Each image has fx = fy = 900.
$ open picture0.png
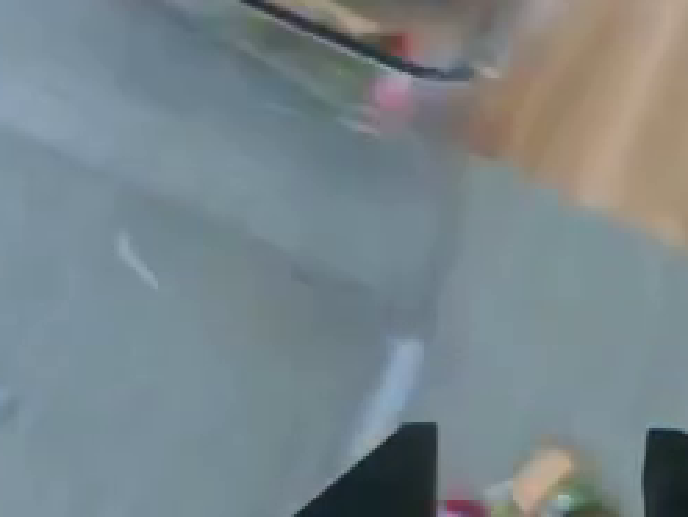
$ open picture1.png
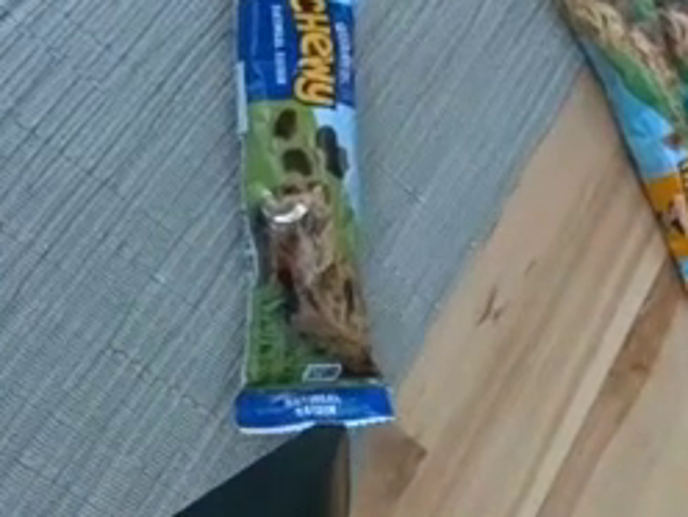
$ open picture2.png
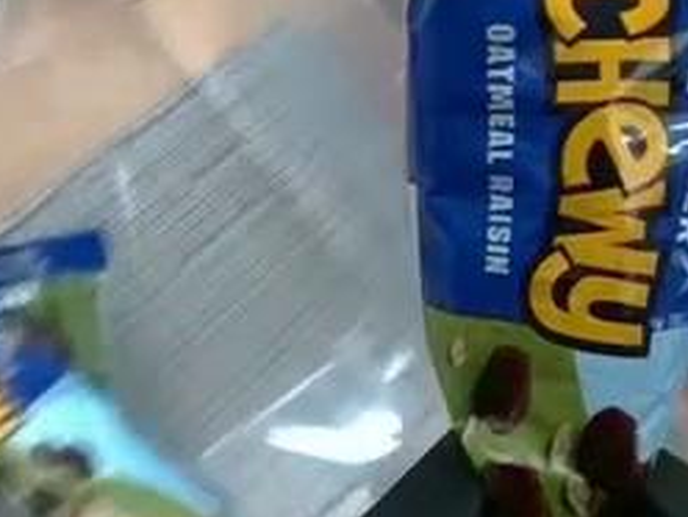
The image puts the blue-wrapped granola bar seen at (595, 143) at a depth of 72 millimeters.
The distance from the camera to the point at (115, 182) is 270 millimeters.
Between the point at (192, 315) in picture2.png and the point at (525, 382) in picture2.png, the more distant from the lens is the point at (192, 315) in picture2.png.
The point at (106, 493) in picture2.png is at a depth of 228 millimeters.
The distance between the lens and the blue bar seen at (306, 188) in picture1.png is 238 millimeters.
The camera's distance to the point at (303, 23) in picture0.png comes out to 346 millimeters.
